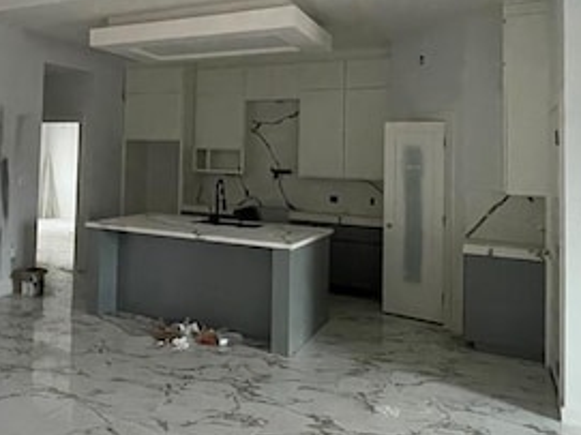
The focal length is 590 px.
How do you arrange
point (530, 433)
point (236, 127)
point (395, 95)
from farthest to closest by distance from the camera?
point (236, 127) → point (395, 95) → point (530, 433)

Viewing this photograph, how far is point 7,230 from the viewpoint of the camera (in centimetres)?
565

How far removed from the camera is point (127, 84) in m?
7.29

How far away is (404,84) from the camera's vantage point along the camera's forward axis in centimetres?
580

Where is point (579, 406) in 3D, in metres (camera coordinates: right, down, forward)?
(1.53, 0.98, 3.79)

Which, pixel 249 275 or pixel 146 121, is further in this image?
pixel 146 121

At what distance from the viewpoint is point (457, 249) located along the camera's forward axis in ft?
18.3

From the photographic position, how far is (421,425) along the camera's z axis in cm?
363

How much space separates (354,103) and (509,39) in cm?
218

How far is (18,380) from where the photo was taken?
12.1 ft

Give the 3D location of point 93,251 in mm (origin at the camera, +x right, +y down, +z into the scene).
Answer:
(-1888, 321, 5497)

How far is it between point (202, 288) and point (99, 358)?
1.11 metres

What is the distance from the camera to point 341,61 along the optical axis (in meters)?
6.56

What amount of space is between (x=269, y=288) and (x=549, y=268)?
196 centimetres

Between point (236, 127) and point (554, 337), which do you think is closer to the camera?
point (554, 337)

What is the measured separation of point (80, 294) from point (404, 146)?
348 cm

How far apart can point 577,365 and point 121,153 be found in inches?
213

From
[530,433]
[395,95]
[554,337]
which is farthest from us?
[395,95]

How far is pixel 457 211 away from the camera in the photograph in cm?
555

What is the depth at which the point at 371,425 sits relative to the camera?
140 inches

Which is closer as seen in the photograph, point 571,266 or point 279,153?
point 571,266

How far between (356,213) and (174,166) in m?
2.34

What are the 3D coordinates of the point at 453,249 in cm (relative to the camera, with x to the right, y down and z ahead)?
(136, 23, 560)
